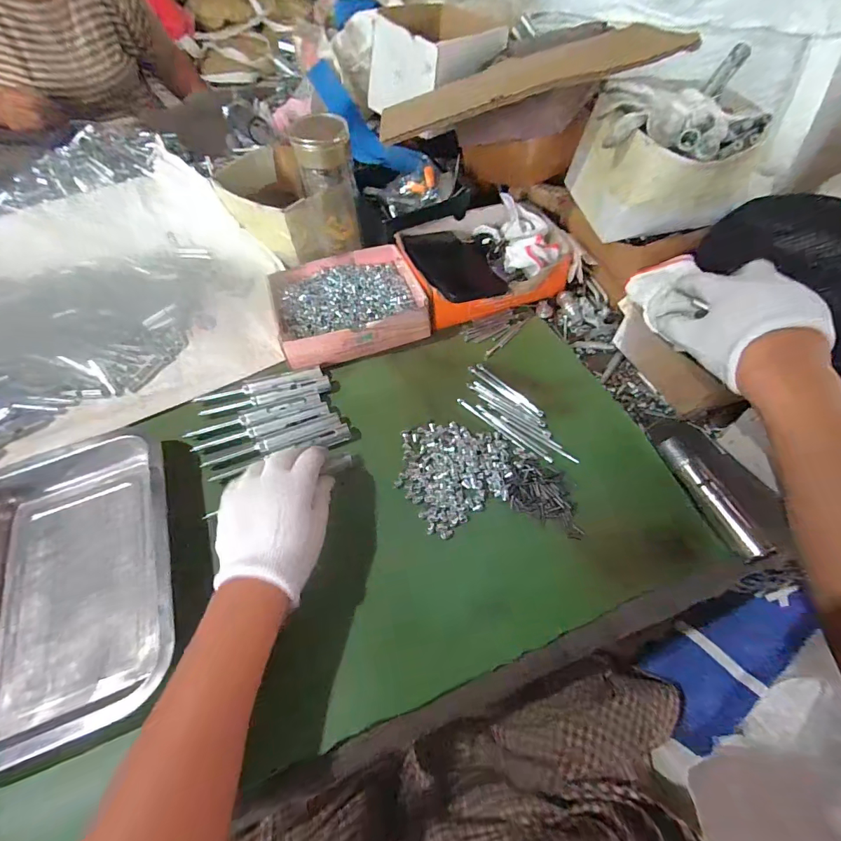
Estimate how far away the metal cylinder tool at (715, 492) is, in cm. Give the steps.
Edges: (664, 439), (760, 559)
Real span across the view ≈ 14.2 cm
Span in pixels = √((760 − 664)² + (559 − 439)²) = 154 px
Focal length ≈ 420 px
Distance from the camera = focal length × real span / span in pixels = 420 × 14.2 / 154 = 38.7 cm
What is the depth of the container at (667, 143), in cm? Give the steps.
Edges: (564, 179), (771, 122)
Real span across the view ≈ 21.5 cm
Span in pixels = √((771 − 564)² + (179 − 122)²) = 215 px
Distance from the camera = focal length × real span / span in pixels = 420 × 21.5 / 215 = 42.0 cm
